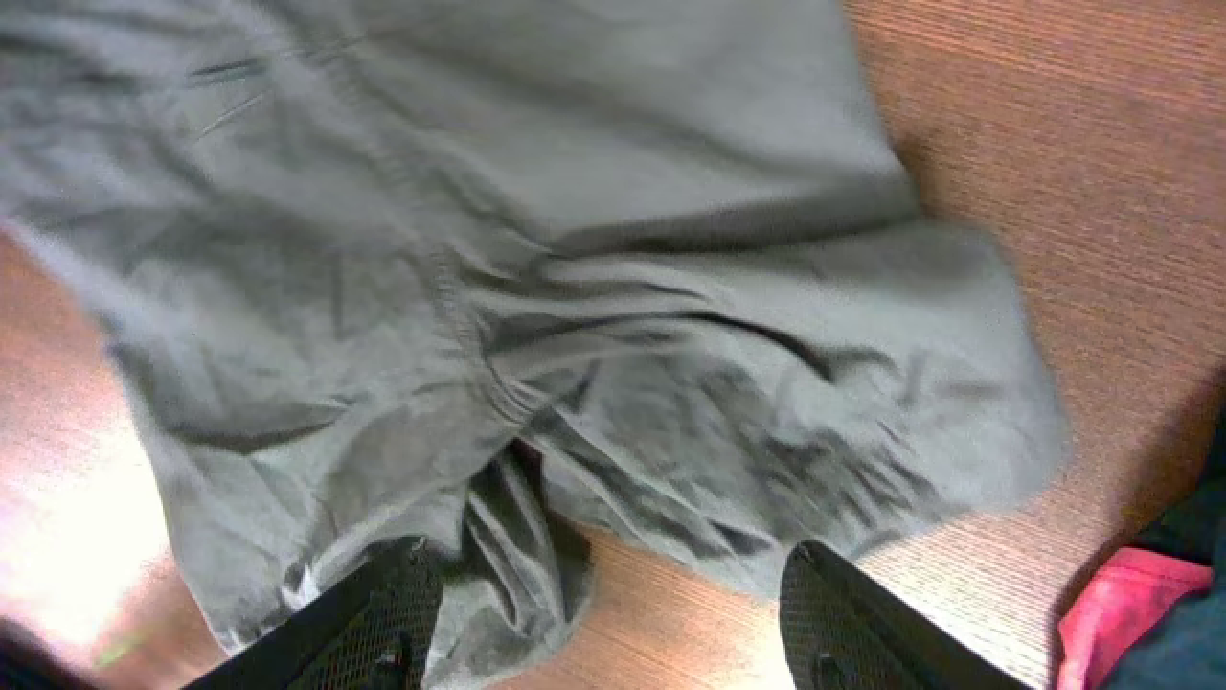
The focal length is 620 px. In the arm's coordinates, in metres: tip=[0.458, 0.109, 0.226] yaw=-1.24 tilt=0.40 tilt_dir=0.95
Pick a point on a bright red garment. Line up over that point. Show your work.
Bright red garment: at (1142, 581)
Going straight down, the gripper lands at: (715, 369)
Gap right in the image: about 0.188 m
Gap up in the image: about -0.088 m
Image right, in the arm's axes = (cos(yaw), sin(yaw)) = (cos(-1.24), sin(-1.24)) = (0.325, -0.946)
Image up, in the arm's axes = (-sin(yaw), cos(yaw)) = (0.946, 0.325)
Move = gap right * image right + gap up * image up = 0.188 * (0.325, -0.946) + (-0.088) * (0.946, 0.325) = (-0.022, -0.206) m
New position = tip + move = (0.458, 0.109) + (-0.022, -0.206) = (0.436, -0.097) m
Distance to move = sqrt((-0.022)^2 + (-0.206)^2) = 0.207 m
Lined up before moving (within 0.02 m)? 0.207 >= 0.02, so no
